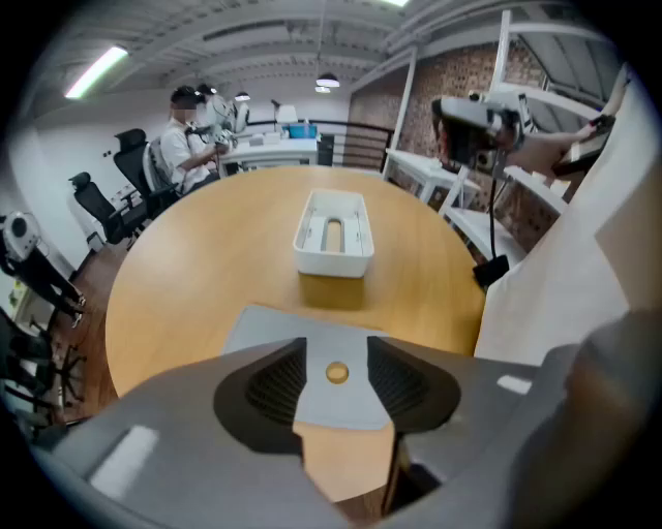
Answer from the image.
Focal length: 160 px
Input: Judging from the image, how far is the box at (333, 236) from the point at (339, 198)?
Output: 104 millimetres
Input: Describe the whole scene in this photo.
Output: A wrist or hand-held camera looks past a pair of gripper jaws at a rounded table holding an open container and a flat sheet. Behind it is an office-like room with desks, swivel chairs, hanging lamps and a brick wall. A person is seated at the far left side of the table, and other people are partly visible around the room.
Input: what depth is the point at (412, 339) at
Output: 223 millimetres
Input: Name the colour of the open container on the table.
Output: The open container is white.
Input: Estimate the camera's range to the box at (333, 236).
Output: 365 millimetres
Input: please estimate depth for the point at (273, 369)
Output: 61 millimetres
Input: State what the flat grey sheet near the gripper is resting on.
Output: The flat grey sheet is resting on the wooden-looking table.
